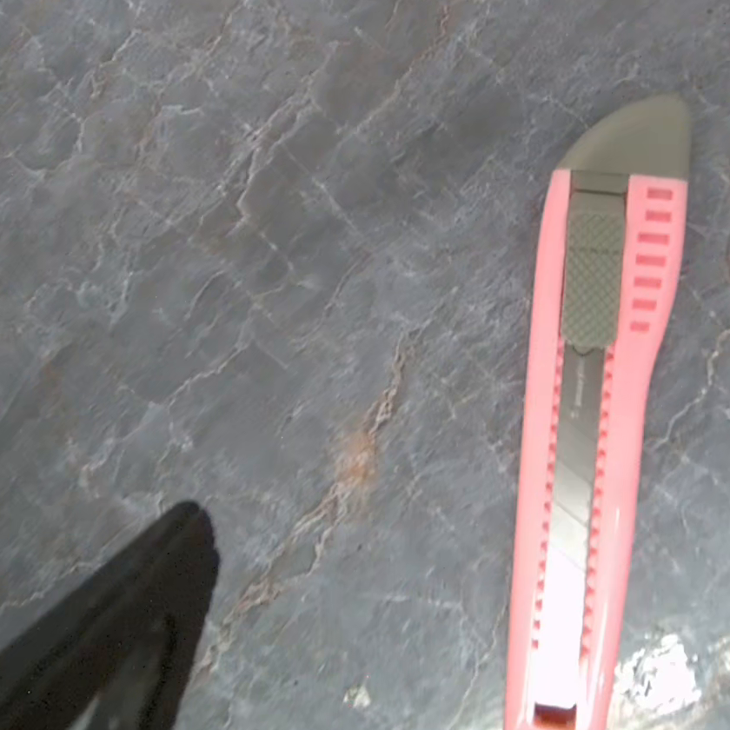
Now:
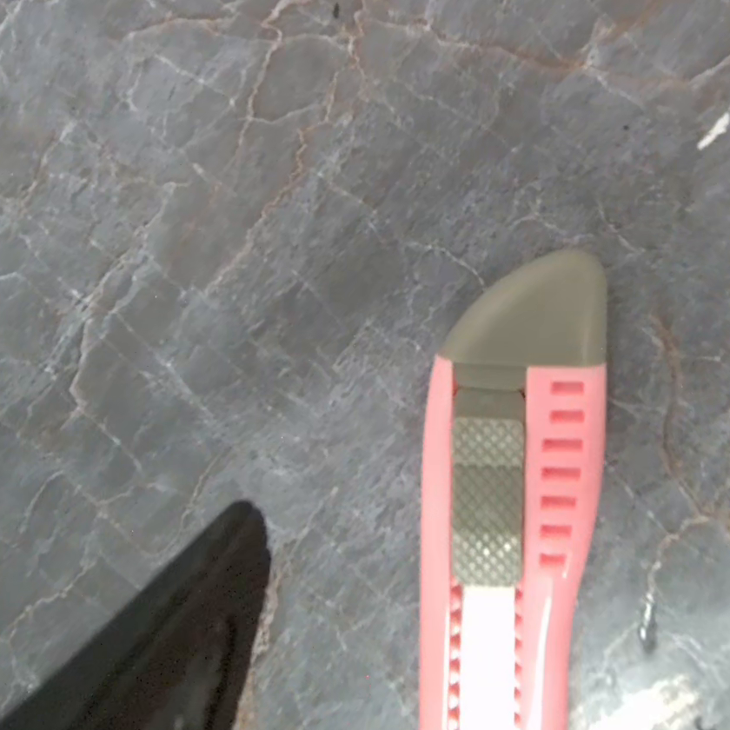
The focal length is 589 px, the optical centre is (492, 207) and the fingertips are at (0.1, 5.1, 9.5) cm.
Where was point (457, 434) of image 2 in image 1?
[571, 223]
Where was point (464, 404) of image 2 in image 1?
[578, 202]
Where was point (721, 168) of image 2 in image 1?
out of view
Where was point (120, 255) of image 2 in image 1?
[287, 97]
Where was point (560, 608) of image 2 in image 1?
[644, 366]
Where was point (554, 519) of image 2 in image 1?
[644, 295]
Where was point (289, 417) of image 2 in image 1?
[420, 230]
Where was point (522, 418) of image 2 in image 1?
[623, 214]
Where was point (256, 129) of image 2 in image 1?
[409, 2]
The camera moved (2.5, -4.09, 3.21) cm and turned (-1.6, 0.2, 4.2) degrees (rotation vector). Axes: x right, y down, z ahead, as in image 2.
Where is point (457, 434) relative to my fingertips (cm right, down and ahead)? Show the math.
In image 1: (571, 223)
Lens distortion: small
With the camera's turn undone = (571, 223) rotated by (1.6, -0.2, -4.2) degrees = (569, 201)
Disparity in y = 201 - 434 = -233 px
Pixels from centre = 201 - 207 = -6 px
Depth = (focal length * move down - pixels from centre * move ahead) / disparity = (589 * (-4.09) - (-6) * 3.21) / (-233) = (-2409.01 - (-19.26)) / (-233) = -2389.75 / (-233) = 10.3 cm
Right of the camera ~ -0.6 cm
Down from the camera ~ 3.7 cm
Offset = (right, down, depth) - fingertips = (-0.6, 3.7, 10.3) - (0.1, 5.1, 9.5) = (-0.7, -1.4, 0.8) cm
Would the fingertips close on that exact spot? maybe
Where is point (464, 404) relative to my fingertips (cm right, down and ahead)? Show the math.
In image 1: (578, 202)
Lens distortion: small
With the camera's turn undone = (578, 202) rotated by (1.6, -0.2, -4.2) degrees = (575, 179)
Disparity in y = 179 - 404 = -225 px
Pixels from centre = 179 - 207 = -28 px
Depth = (focal length * move down - pixels from centre * move ahead) / disparity = (589 * (-4.09) - (-28) * 3.21) / (-225) = (-2409.01 - (-89.88)) / (-225) = -2319.13 / (-225) = 10.3 cm
Right of the camera ~ -0.5 cm
Down from the camera ~ 3.2 cm
Offset = (right, down, depth) - fingertips = (-0.5, 3.2, 10.3) - (0.1, 5.1, 9.5) = (-0.6, -1.9, 0.8) cm
Would the fingertips close on that exact spot? no
